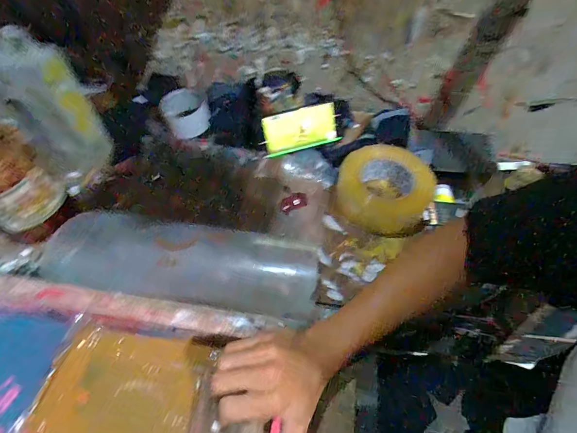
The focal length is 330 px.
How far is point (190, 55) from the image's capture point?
596 mm

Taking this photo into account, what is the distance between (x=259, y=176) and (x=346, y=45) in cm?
25.5

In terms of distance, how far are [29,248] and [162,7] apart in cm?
42.7

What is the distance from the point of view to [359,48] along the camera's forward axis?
53.9 cm

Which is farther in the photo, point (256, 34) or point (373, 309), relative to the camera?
point (256, 34)

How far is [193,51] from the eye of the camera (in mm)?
592

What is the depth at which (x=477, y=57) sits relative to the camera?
0.512 m

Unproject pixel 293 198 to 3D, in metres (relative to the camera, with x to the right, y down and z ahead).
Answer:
(0.008, -0.029, 0.534)

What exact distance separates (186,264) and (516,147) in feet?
2.167

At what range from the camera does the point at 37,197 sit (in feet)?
1.436

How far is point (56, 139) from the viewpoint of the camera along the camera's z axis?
493 mm

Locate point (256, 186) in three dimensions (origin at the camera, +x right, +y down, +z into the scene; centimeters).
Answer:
(-5.4, -5.0, 54.8)

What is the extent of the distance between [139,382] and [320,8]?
558 mm

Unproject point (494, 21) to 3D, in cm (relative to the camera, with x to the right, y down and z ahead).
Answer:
(27.8, -26.4, 44.7)

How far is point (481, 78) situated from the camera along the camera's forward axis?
55.8 centimetres

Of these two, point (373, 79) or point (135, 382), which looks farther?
point (373, 79)

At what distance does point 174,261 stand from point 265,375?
0.193 metres

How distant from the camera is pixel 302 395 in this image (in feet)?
1.054

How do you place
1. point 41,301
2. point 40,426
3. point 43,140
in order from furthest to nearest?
point 43,140, point 41,301, point 40,426

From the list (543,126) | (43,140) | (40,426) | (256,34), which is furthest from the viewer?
(543,126)

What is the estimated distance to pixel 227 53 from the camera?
1.946ft

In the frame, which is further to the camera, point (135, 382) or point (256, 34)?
point (256, 34)

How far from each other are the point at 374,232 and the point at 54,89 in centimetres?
49.3
